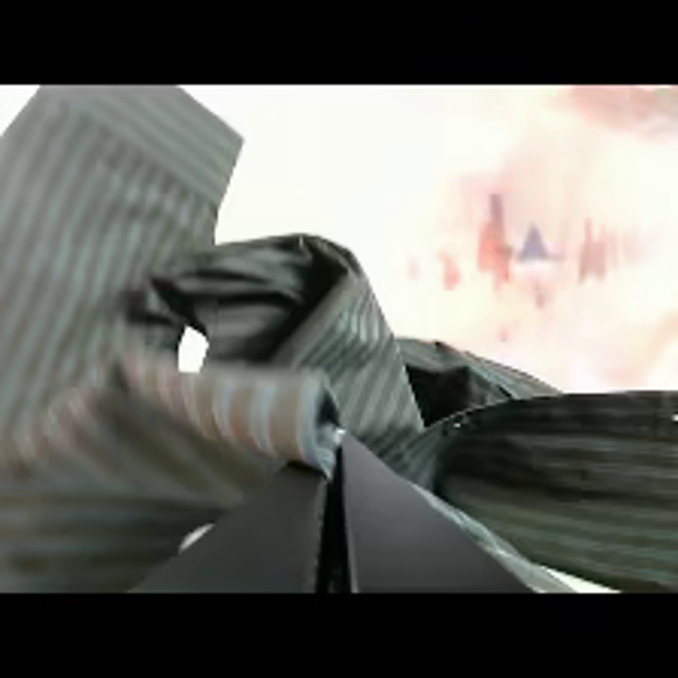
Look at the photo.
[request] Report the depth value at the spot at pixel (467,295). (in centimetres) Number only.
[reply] 56.1
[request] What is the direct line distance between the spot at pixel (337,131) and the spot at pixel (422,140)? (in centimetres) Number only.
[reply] 8.3
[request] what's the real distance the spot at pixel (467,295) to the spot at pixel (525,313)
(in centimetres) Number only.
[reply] 7.5
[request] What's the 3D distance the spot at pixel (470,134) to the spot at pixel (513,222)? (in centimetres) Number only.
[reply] 8.3
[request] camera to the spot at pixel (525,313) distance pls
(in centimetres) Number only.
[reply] 60.7
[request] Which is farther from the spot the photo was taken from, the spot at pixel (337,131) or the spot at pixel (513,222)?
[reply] spot at pixel (513,222)
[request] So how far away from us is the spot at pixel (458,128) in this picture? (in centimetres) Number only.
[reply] 54.9
